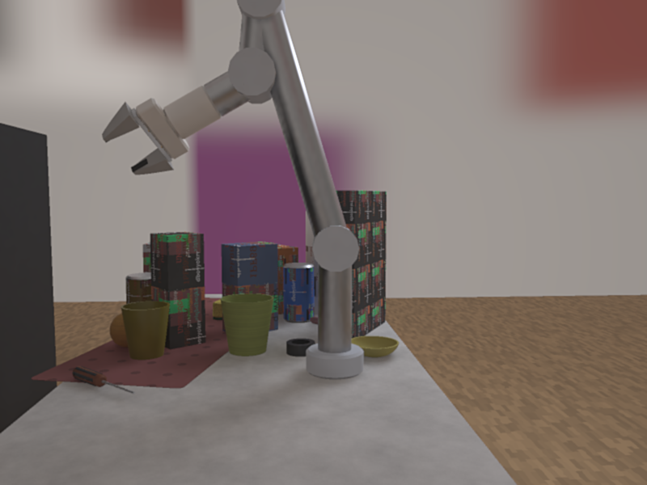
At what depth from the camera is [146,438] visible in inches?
24.15

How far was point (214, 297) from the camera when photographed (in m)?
1.467

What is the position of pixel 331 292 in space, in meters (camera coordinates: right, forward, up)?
(0.012, 0.816, -0.073)

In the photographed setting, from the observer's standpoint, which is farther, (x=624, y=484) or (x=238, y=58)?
(x=624, y=484)

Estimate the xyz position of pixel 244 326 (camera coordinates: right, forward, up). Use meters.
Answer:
(-0.130, 0.918, -0.138)

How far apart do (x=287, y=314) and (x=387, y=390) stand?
44.9 cm

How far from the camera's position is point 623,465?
2134 millimetres

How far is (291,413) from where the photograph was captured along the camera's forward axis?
684 mm

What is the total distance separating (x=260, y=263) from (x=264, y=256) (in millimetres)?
16

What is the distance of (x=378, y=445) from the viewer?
59.5cm

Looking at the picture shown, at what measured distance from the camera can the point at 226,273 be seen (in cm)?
107.8

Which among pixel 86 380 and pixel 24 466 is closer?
pixel 24 466

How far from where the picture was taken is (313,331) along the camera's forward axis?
110.6 centimetres

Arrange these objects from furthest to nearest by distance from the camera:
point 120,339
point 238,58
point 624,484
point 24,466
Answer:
1. point 624,484
2. point 120,339
3. point 238,58
4. point 24,466

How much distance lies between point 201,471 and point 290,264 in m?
0.671

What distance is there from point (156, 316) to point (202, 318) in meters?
0.118

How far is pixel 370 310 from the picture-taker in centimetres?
108.8

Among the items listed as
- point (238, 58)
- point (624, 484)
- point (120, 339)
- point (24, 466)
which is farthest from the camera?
point (624, 484)

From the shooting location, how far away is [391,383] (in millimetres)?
794

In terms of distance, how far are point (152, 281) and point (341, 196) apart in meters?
0.376

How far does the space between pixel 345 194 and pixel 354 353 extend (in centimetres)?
30.7

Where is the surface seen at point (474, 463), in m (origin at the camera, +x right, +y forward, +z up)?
(0.151, 0.555, -0.221)
